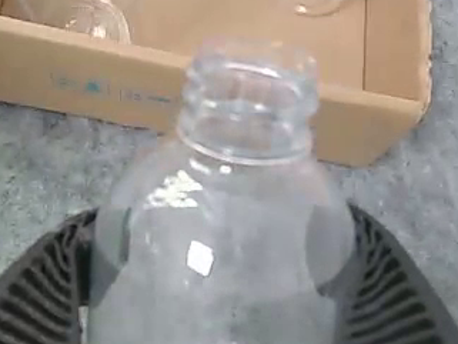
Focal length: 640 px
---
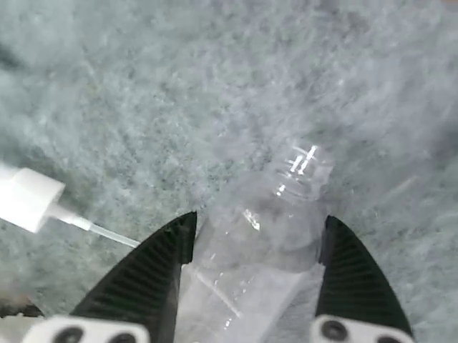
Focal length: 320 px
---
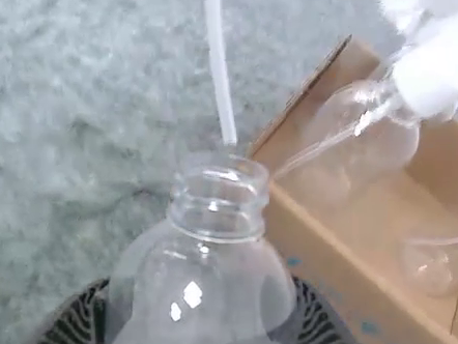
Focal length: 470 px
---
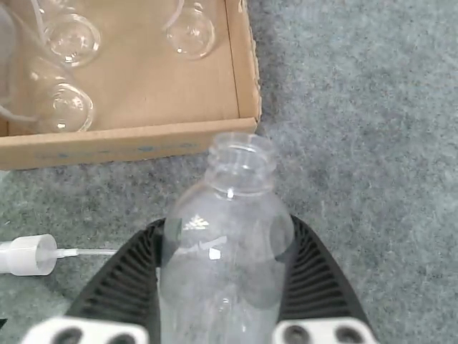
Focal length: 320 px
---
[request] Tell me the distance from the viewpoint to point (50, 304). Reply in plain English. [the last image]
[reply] The camera is 18.8 centimetres from point (50, 304).
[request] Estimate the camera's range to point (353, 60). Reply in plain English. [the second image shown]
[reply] 10.2 centimetres from the camera.
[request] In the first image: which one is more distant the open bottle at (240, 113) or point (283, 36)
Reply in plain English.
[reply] My answer is point (283, 36).
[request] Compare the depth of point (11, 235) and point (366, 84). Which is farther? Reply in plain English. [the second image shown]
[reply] I think point (11, 235).
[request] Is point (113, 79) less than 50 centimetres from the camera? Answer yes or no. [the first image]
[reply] yes
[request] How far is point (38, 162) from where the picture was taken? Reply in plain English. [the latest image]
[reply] The depth is 18.4 centimetres.
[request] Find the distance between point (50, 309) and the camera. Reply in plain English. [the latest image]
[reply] Its depth is about 18.7 centimetres.
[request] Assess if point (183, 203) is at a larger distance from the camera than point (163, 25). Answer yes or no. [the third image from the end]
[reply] yes
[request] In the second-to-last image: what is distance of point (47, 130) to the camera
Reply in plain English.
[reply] 21.7 centimetres or so.
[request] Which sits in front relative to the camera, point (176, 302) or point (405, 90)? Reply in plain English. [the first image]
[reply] I'd say point (176, 302).
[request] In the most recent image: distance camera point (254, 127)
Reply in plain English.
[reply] Maybe 16.7 centimetres.
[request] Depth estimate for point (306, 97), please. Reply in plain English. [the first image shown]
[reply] Around 10.9 centimetres.
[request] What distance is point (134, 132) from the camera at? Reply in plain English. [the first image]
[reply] The camera is 23.9 centimetres from point (134, 132).
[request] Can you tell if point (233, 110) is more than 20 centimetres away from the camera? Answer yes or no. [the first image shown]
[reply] no
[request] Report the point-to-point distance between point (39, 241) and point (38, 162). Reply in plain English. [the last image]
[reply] It comes to 4.9 centimetres.
